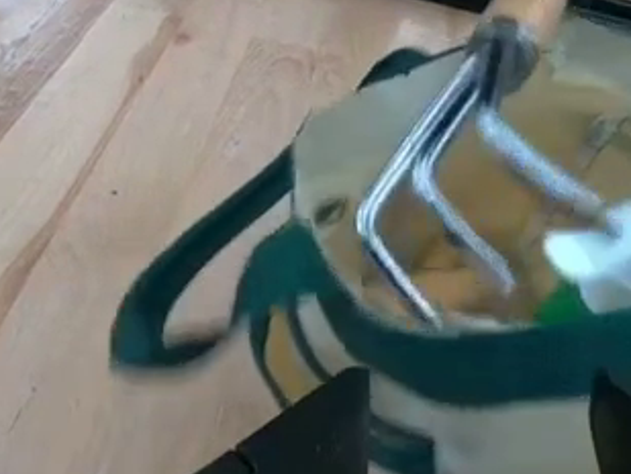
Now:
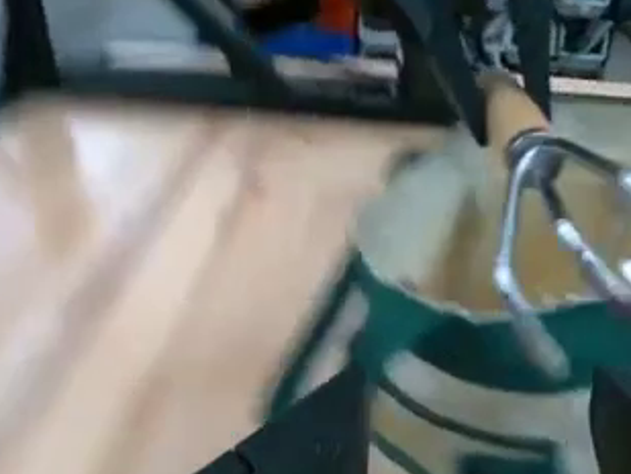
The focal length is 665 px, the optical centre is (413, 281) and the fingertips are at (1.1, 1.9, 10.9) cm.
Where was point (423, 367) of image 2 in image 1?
[321, 318]
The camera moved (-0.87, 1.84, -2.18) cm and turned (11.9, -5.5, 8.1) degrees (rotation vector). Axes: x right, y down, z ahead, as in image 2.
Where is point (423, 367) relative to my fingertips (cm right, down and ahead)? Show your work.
Match in image 1: (321, 318)
Lens distortion: small
With the camera's turn undone = (321, 318) rotated by (-11.9, 5.5, -8.1) degrees = (400, 468)
Parallax in y = 468 - 367 = 101 px
Pixels from centre = 468 - 281 = 187 px
Depth = (focal length * move down - pixels from centre * move ahead) / parallax = (665 * 1.84 - 187 * (-2.18)) / 101 = (1223.6 - (-407.66)) / 101 = 1631.26 / 101 = 16.2 cm
Right of the camera = (x - centre x) * depth / focal length = (423 - 413) * 16.2 / 665 = 0.2 cm
Down from the camera = (y - centre y) * depth / focal length = (367 - 281) * 16.2 / 665 = 2.1 cm
Offset = (right, down, depth) - fingertips = (0.2, 2.1, 16.2) - (1.1, 1.9, 10.9) = (-0.9, 0.2, 5.3) cm
Between the fingers? no
